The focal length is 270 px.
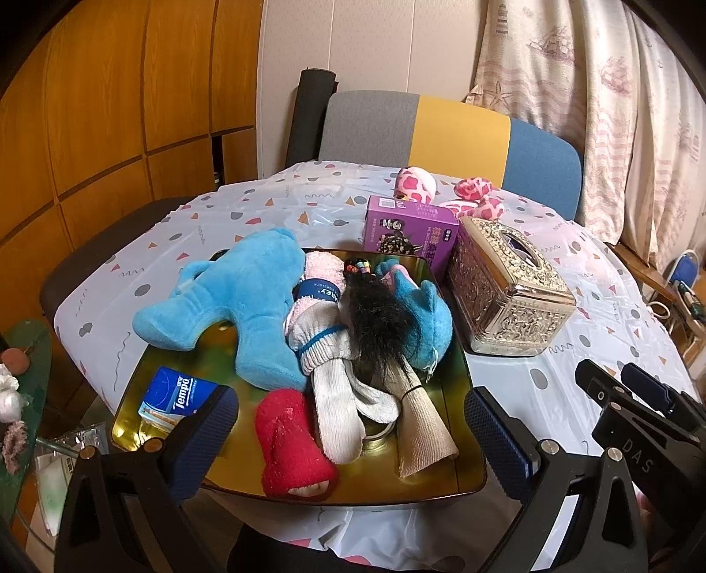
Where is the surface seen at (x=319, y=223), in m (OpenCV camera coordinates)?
(-0.060, -0.159, 0.494)

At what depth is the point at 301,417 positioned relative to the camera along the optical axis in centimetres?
19.9

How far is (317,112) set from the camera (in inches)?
38.17

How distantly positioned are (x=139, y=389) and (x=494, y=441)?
9.99 inches

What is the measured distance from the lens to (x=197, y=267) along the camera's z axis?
252 mm

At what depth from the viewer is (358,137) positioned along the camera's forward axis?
3.042ft

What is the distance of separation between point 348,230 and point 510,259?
0.30 m

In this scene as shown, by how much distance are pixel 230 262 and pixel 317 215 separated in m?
0.31

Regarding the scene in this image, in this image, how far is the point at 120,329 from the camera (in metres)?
0.27

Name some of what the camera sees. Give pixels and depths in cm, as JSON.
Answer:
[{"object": "black hair tuft", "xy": [375, 321], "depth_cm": 18.9}, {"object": "gold tray", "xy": [454, 480], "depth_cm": 17.7}, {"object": "red sock", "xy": [289, 440], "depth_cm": 16.8}, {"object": "Tempo tissue pack", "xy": [176, 394], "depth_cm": 18.1}, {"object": "blue plush toy", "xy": [238, 303], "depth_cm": 22.4}, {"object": "ornate tissue box", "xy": [507, 287], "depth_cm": 22.7}]

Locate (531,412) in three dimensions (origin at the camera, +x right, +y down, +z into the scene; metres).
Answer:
(0.191, 0.111, 0.226)

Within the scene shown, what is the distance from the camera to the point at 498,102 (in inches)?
31.46

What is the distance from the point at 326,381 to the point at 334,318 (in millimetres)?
50

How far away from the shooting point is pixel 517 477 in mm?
59

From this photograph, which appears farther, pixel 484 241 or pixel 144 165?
pixel 144 165

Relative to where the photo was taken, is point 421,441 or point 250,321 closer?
point 421,441

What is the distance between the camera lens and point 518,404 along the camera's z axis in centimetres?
23.4

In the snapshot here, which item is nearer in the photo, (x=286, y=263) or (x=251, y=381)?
(x=251, y=381)
